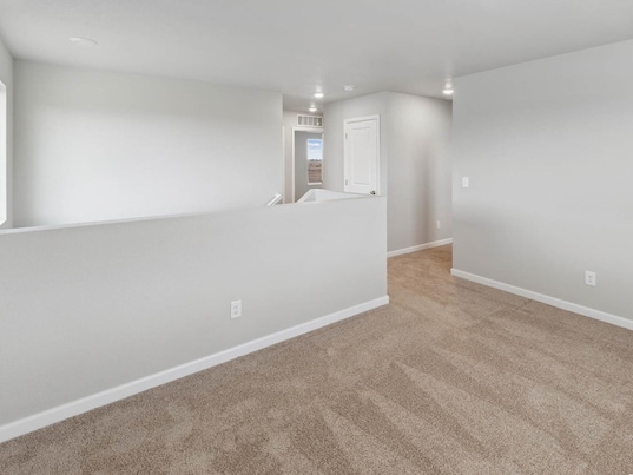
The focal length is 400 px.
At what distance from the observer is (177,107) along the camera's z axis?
4.86 m

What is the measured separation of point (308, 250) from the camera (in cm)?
334

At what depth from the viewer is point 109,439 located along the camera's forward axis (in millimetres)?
2101

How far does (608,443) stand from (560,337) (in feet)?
4.45

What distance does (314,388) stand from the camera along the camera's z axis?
99.7 inches

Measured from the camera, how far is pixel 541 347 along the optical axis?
304 centimetres

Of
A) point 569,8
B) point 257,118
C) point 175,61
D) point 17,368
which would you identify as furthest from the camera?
point 257,118

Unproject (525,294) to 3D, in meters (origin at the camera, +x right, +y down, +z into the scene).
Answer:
(2.22, 0.60, 4.17)

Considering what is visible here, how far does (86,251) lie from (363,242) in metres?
2.29

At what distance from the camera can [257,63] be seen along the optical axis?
4.03 metres

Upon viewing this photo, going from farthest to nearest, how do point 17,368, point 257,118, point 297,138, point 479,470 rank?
point 297,138
point 257,118
point 17,368
point 479,470

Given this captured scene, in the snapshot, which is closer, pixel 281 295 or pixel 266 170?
pixel 281 295

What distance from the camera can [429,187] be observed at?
6388 millimetres

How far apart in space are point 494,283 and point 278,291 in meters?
2.69

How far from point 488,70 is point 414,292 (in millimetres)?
2543

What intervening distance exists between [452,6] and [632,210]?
7.60ft

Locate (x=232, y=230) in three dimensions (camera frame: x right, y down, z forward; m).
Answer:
(-0.59, -0.05, 2.87)

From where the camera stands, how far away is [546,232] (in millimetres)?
3953

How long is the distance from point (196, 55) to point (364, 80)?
2056mm

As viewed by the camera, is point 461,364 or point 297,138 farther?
point 297,138

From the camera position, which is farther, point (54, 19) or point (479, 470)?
point (54, 19)

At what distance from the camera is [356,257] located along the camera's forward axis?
374 cm

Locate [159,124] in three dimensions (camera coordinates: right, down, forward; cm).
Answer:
(-185, -134, 478)
